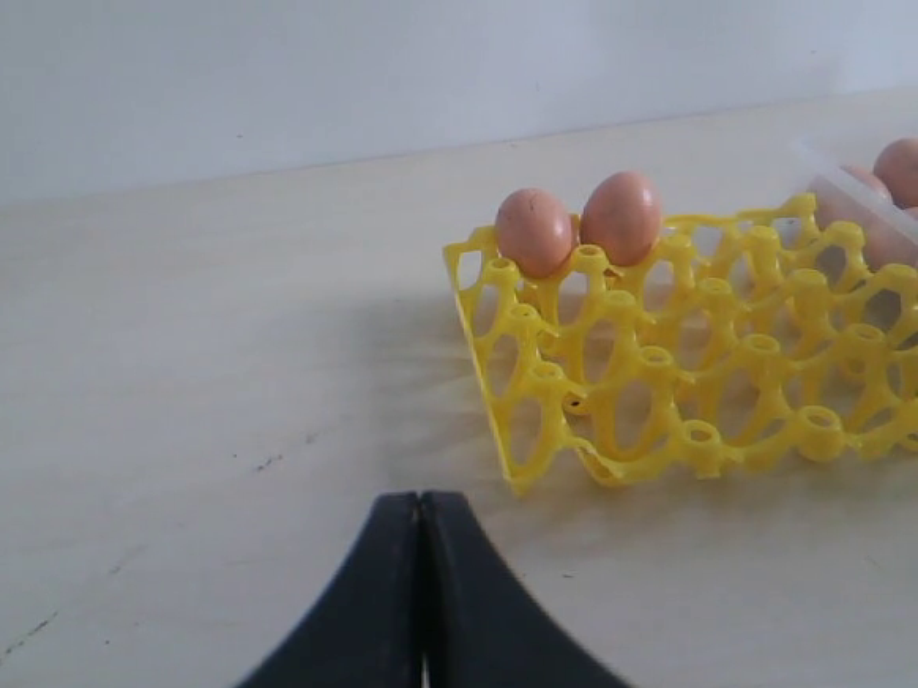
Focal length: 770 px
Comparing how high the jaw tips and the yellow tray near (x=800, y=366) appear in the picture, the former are lower.
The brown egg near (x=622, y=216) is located 33 cm from the end effector's fingertips.
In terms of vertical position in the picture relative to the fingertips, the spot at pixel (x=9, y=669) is further down.
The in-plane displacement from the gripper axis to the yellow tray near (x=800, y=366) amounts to 18 cm to the right and 6 cm down.
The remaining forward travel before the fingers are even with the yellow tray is 23 cm.
